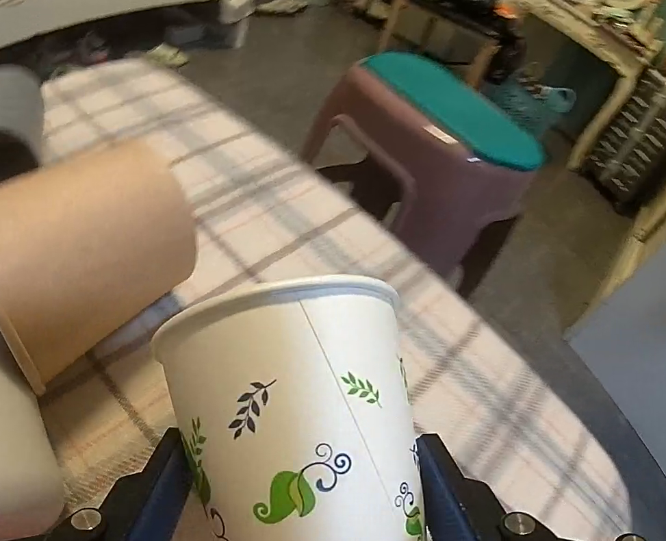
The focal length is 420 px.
Q: Point 20,104 or point 355,22: which one is farther away from the camera?
A: Point 355,22.
Q: Please tell me the depth of point 142,432 as seen from the camera. Answer in cm.
A: 15.5 cm.
Q: From the camera, how far is point 453,14? Answer in cm.
A: 135.1 cm.
